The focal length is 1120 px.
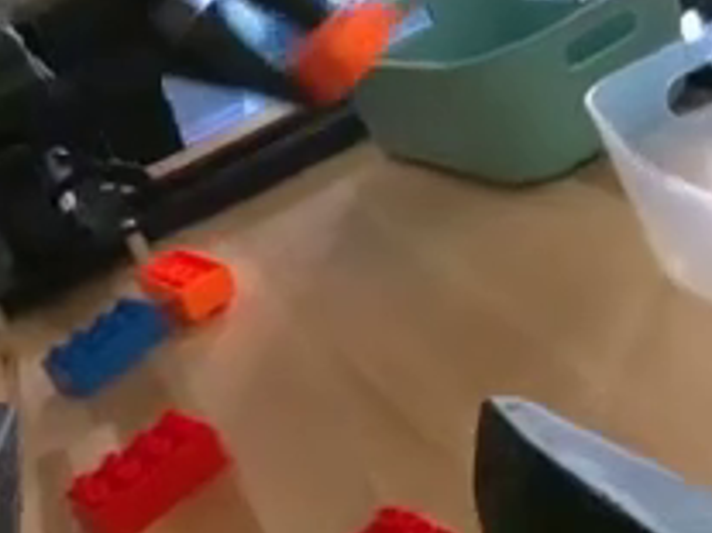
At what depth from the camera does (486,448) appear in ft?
0.353

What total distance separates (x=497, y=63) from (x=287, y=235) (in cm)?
17.0

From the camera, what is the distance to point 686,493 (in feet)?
0.294

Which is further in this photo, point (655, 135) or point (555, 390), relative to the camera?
point (655, 135)

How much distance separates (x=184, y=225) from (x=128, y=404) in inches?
9.07

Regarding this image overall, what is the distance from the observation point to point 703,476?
0.370 meters

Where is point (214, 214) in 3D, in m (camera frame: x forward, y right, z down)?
(0.750, -0.097, -0.035)

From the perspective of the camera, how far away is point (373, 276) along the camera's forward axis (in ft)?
1.893

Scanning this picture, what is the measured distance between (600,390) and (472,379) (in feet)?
0.179

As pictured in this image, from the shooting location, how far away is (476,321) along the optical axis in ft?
1.639

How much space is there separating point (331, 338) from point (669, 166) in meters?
0.165

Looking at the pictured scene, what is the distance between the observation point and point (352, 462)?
43.8cm

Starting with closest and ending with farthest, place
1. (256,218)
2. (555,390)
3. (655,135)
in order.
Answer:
(555,390) → (655,135) → (256,218)

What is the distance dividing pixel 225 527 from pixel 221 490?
2.7cm

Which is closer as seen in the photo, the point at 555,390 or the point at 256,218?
the point at 555,390

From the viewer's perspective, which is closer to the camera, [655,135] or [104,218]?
[655,135]

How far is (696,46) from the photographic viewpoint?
49.1 cm

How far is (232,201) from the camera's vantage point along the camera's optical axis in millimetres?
762

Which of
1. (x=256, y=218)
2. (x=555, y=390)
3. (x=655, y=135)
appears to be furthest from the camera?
(x=256, y=218)

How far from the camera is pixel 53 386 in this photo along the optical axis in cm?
59.6

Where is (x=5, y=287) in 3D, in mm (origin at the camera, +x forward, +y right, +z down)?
(712, -232, 14)

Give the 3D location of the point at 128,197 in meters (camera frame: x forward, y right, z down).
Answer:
(0.765, -0.160, -0.048)

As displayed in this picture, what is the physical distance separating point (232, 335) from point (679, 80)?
0.240 m
